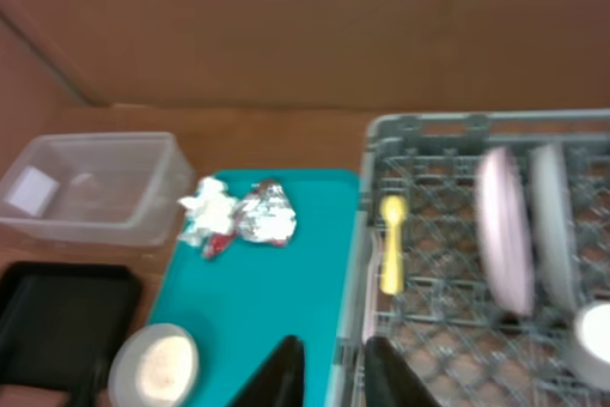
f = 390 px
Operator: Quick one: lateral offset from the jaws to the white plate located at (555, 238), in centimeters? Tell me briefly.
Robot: My estimate is 19.8 cm right.
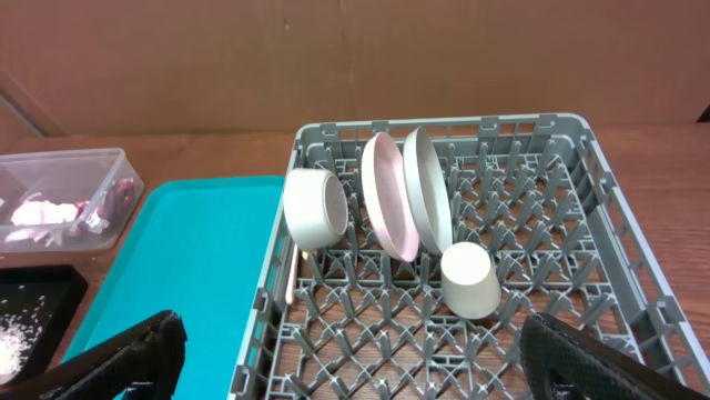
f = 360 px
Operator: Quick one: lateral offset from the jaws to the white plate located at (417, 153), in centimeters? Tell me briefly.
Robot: My estimate is 8.1 cm right.
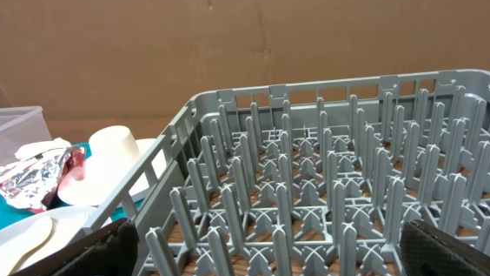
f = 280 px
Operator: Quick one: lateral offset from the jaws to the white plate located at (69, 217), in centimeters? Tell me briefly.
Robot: My estimate is 26.9 cm left.
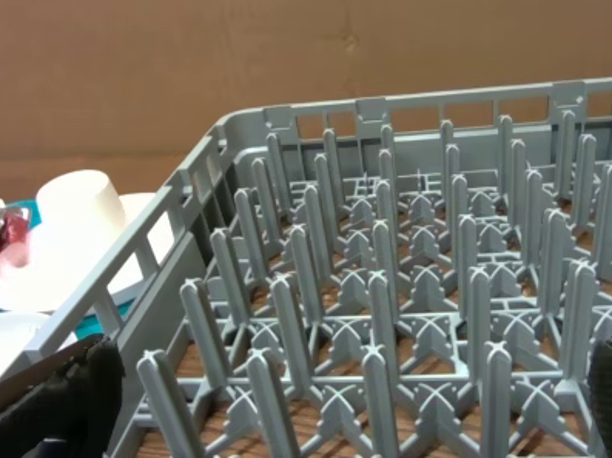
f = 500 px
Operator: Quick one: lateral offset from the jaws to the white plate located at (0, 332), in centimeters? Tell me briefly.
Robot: My estimate is 27.0 cm left.
